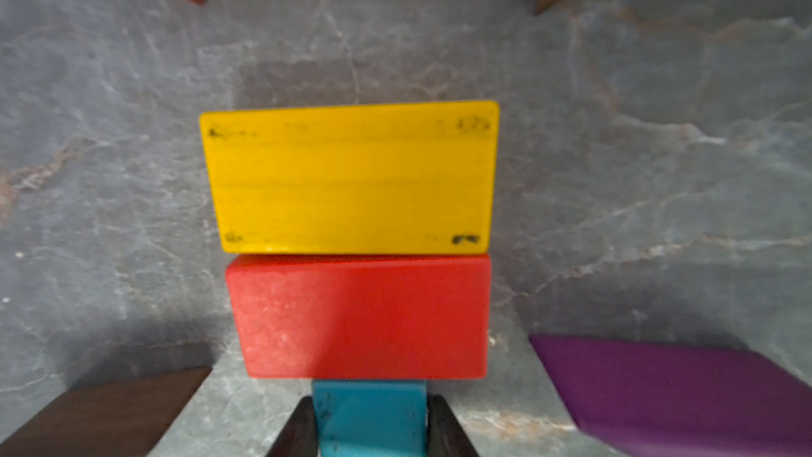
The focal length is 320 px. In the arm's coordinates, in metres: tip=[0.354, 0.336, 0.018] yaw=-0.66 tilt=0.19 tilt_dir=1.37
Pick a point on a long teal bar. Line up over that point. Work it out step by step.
Long teal bar: at (371, 447)
Where the gripper would land: (369, 419)
Error right in the image ≈ 0.001 m
Error up in the image ≈ 0.001 m
Image right, in the arm's axes = (cos(yaw), sin(yaw)) = (cos(-0.66), sin(-0.66)) = (0.790, -0.613)
Image up, in the arm's axes = (-sin(yaw), cos(yaw)) = (0.613, 0.790)
Move = error right × image right + error up × image up = 0.001 × (0.790, -0.613) + 0.001 × (0.613, 0.790) = (0.001, 0.000) m
Target = tip + move = (0.354, 0.336) + (0.001, 0.000) = (0.355, 0.336) m
Distance to move = √(0.001² + 0.000²) = 0.001 m
Lined up before the move (within 0.02 m)? 0.001 < 0.02, so yes
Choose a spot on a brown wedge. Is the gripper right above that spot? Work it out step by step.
Brown wedge: at (80, 433)
Where the gripper would land: (369, 419)
Error right in the image ≈ -0.080 m
Error up in the image ≈ 0.001 m
Image right, in the arm's axes = (cos(yaw), sin(yaw)) = (cos(-0.66), sin(-0.66)) = (0.790, -0.613)
Image up, in the arm's axes = (-sin(yaw), cos(yaw)) = (0.613, 0.790)
Move = error right × image right + error up × image up = -0.080 × (0.790, -0.613) + 0.001 × (0.613, 0.790) = (-0.063, 0.050) m
Target = tip + move = (0.354, 0.336) + (-0.063, 0.050) = (0.291, 0.386) m
Distance to move = √((-0.063)² + 0.050²) = 0.080 m
Lined up (within 0.02 m)? 0.080 ≥ 0.02, so no
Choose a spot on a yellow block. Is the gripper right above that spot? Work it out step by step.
Yellow block: at (349, 178)
Where the gripper would land: (369, 419)
Error right in the image ≈ -0.004 m
Error up in the image ≈ 0.068 m
Image right, in the arm's axes = (cos(yaw), sin(yaw)) = (cos(-0.66), sin(-0.66)) = (0.790, -0.613)
Image up, in the arm's axes = (-sin(yaw), cos(yaw)) = (0.613, 0.790)
Move = error right × image right + error up × image up = -0.004 × (0.790, -0.613) + 0.068 × (0.613, 0.790) = (0.039, 0.056) m
Target = tip + move = (0.354, 0.336) + (0.039, 0.056) = (0.393, 0.392) m
Distance to move = √(0.039² + 0.056²) = 0.068 m
Lined up (within 0.02 m)? 0.068 ≥ 0.02, so no
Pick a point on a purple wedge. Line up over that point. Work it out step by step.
Purple wedge: at (694, 413)
Where the gripper would land: (369, 419)
Error right in the image ≈ 0.069 m
Error up in the image ≈ 0.023 m
Image right, in the arm's axes = (cos(yaw), sin(yaw)) = (cos(-0.66), sin(-0.66)) = (0.790, -0.613)
Image up, in the arm's axes = (-sin(yaw), cos(yaw)) = (0.613, 0.790)
Move = error right × image right + error up × image up = 0.069 × (0.790, -0.613) + 0.023 × (0.613, 0.790) = (0.069, -0.024) m
Target = tip + move = (0.354, 0.336) + (0.069, -0.024) = (0.423, 0.312) m
Distance to move = √(0.069² + (-0.024)²) = 0.073 m
Lined up before the move (within 0.02 m)? 0.073 ≥ 0.02, so no
